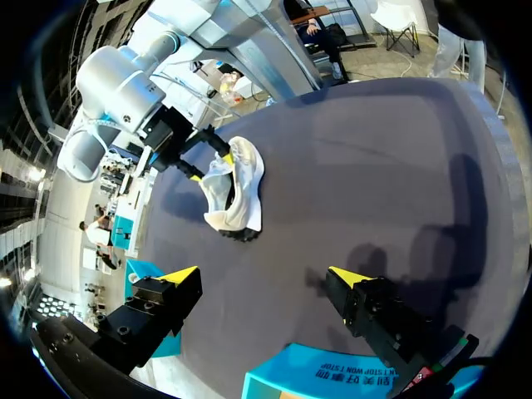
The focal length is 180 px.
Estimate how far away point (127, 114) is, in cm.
19.2
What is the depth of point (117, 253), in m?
3.53
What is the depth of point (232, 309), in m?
0.37
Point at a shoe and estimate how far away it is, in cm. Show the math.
Pixel: (229, 186)
Opposite edges: (199, 184), (257, 186)
Size in the image = sqrt((257 - 199)**2 + (186 - 184)**2) = 58 px
Real size ~ 13.7 cm
Distance = focal length * real size / size in the image = 180 * 13.7 / 58 = 42.5 cm
